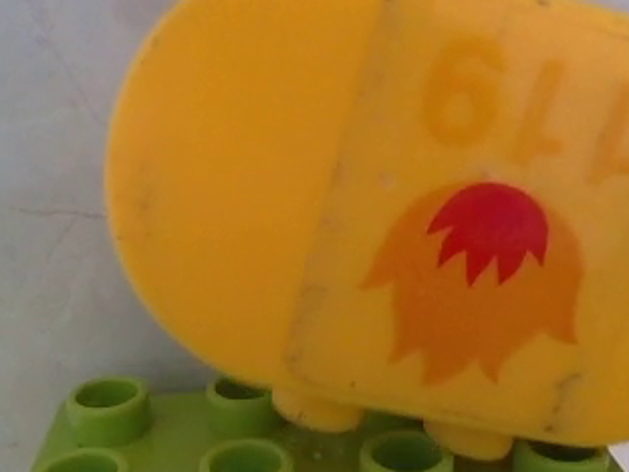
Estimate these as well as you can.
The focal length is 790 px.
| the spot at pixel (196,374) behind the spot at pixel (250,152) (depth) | 0.040 m |
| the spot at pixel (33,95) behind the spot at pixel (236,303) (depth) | 0.025 m |
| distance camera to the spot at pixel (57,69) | 0.091 m |
